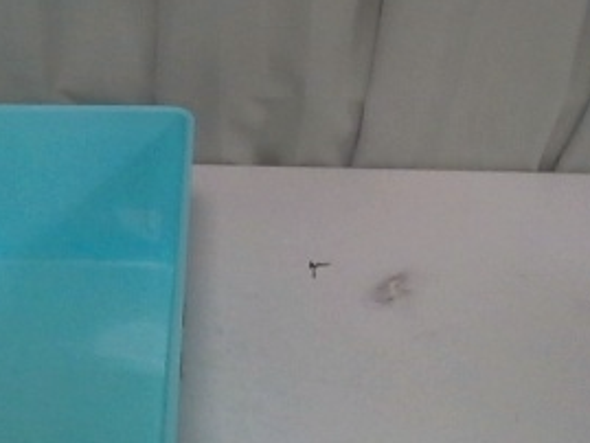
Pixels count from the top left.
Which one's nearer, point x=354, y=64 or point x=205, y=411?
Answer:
point x=205, y=411
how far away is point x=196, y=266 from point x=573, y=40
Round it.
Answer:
27 cm
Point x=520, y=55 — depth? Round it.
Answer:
56 cm
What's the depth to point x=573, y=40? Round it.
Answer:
55 cm
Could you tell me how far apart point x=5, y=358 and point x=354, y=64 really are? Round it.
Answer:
28 cm
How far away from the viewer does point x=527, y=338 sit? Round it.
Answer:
50 cm
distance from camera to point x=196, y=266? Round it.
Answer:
52 cm
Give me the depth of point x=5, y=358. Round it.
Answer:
44 cm
